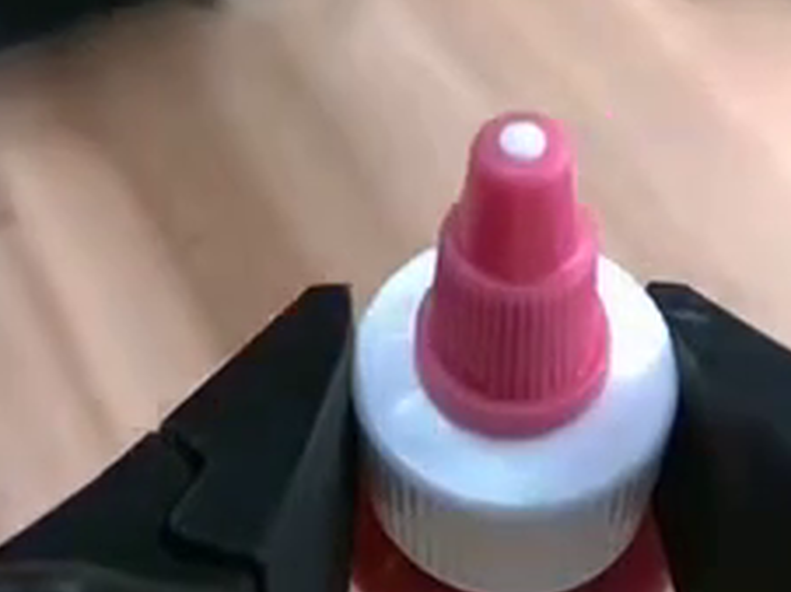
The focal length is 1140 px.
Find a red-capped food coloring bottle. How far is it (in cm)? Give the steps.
Pixel: (516, 362)
Edge pixels: (364, 438), (662, 442)
Size in pixels = sqrt((662 - 364)^2 + (442 - 438)^2) = 298 px
True size ≈ 2.2 cm
Depth = focal length * true size / size in pixels = 1140 * 2.2 / 298 = 8.4 cm
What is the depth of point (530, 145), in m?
0.08
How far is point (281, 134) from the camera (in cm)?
38.3
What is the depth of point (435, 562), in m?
0.09
